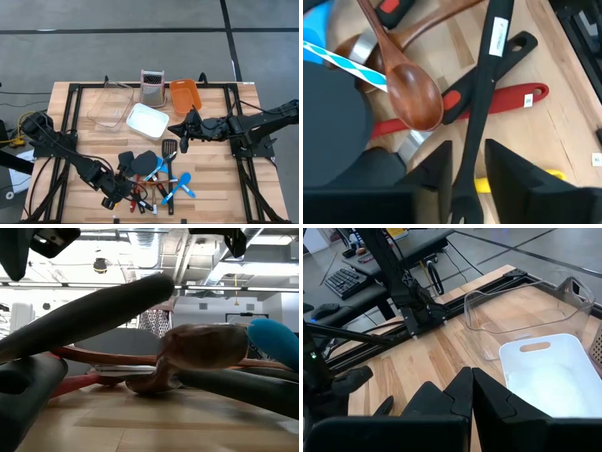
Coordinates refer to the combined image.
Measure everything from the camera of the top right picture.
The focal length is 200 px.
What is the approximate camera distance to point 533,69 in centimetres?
20.9

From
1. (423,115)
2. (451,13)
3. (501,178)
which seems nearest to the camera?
(501,178)

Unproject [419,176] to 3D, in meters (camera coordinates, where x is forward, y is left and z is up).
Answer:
(0.065, 0.011, -0.021)

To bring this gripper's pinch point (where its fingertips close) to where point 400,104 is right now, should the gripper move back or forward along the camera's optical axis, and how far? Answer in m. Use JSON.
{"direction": "forward", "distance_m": 0.058}

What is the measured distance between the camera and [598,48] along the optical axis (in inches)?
8.13

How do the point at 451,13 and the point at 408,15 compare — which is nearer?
the point at 451,13

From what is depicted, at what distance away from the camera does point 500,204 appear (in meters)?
0.082

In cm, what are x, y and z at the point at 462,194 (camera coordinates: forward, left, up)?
(17.7, -0.9, -7.3)

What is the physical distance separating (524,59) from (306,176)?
21.6cm

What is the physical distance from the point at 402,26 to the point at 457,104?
0.113m

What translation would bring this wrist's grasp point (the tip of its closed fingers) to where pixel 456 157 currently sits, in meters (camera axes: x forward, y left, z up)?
(0.094, 0.006, -0.025)

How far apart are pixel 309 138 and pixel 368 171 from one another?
52 millimetres

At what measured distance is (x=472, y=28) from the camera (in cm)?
21.7

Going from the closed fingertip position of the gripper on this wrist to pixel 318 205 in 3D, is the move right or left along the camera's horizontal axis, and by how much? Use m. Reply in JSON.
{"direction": "left", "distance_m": 0.033}

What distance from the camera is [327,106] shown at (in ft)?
0.587

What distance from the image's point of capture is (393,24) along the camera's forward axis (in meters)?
0.197

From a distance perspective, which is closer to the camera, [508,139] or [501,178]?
[501,178]

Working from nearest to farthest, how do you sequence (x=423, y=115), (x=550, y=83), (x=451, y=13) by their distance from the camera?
(x=423, y=115) → (x=451, y=13) → (x=550, y=83)

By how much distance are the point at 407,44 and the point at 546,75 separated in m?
0.144

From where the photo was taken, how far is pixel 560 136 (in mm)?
200

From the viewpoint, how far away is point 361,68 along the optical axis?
18.9 cm

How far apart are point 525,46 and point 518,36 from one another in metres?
0.012

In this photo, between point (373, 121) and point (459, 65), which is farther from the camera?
point (459, 65)

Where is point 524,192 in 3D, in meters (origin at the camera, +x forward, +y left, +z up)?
(0.061, -0.022, -0.024)

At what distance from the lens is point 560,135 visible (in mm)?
200

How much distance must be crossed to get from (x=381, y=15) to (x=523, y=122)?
0.571 feet

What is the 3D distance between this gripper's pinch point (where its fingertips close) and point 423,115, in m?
0.067
